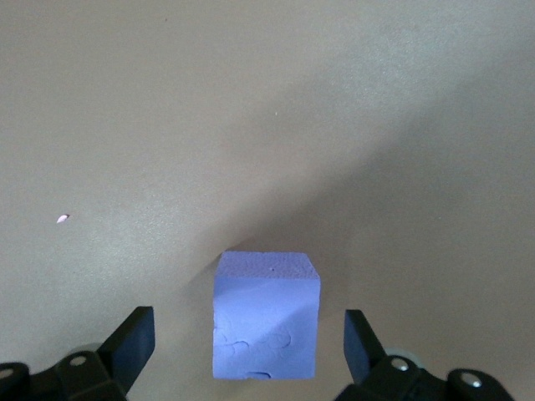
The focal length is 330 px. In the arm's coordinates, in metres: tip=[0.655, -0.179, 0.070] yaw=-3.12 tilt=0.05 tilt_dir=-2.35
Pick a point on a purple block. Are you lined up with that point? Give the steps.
Purple block: at (268, 317)
Spot straight below the gripper: (250, 314)
Error right in the picture ~ 0.010 m
Error up in the picture ~ -0.003 m
Picture right, in the arm's axes = (cos(yaw), sin(yaw)) = (cos(-3.12), sin(-3.12)) = (-1.000, -0.022)
Picture up, in the arm's axes = (-sin(yaw), cos(yaw)) = (0.022, -1.000)
Move = error right * picture right + error up * picture up = 0.010 * (-1.000, -0.022) + (-0.003) * (0.022, -1.000) = (-0.010, 0.003) m
New position = tip + move = (0.655, -0.179) + (-0.010, 0.003) = (0.645, -0.176) m
Length of the move = sqrt((-0.010)**2 + 0.003**2) = 0.010 m
Lined up (within 0.02 m)? 0.010 < 0.02, so yes
